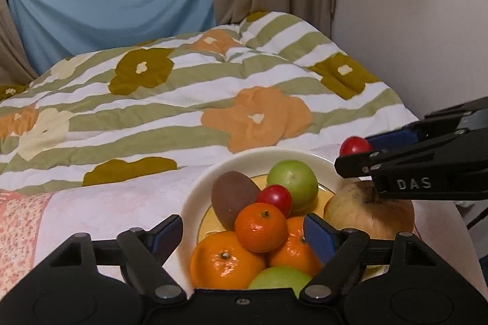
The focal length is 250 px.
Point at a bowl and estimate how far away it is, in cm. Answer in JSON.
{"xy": [256, 162], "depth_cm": 27.6}
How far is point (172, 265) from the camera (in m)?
0.22
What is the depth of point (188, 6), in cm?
114.9
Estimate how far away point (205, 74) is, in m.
0.72
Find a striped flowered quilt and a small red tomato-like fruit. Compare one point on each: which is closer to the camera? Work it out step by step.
Striped flowered quilt: at (118, 114), depth ≈ 67.0 cm
Small red tomato-like fruit: at (277, 195), depth ≈ 20.7 cm
Comparison: 20.7 < 67.0
Answer: small red tomato-like fruit
